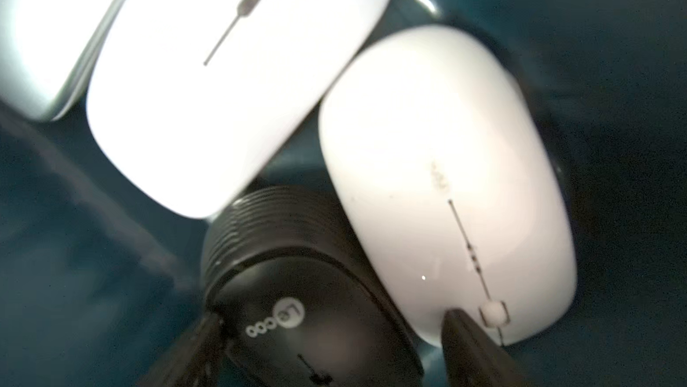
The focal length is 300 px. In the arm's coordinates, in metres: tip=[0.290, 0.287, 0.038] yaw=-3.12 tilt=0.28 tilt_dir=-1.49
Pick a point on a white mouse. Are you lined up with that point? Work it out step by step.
White mouse: at (444, 180)
Spot straight below the gripper: (330, 329)
Offset right in the image ≈ 0.031 m
Offset up in the image ≈ 0.048 m
Image right, in the arm's axes = (cos(yaw), sin(yaw)) = (cos(-3.12), sin(-3.12)) = (-1.000, -0.022)
Image up, in the arm's axes = (-sin(yaw), cos(yaw)) = (0.022, -1.000)
Move = offset right × image right + offset up × image up = 0.031 × (-1.000, -0.022) + 0.048 × (0.022, -1.000) = (-0.030, -0.049) m
New position = tip + move = (0.290, 0.287) + (-0.030, -0.049) = (0.260, 0.238) m
Length of the move = √((-0.030)² + (-0.049)²) = 0.057 m
Lined up (within 0.02 m)? 0.057 ≥ 0.02, so no
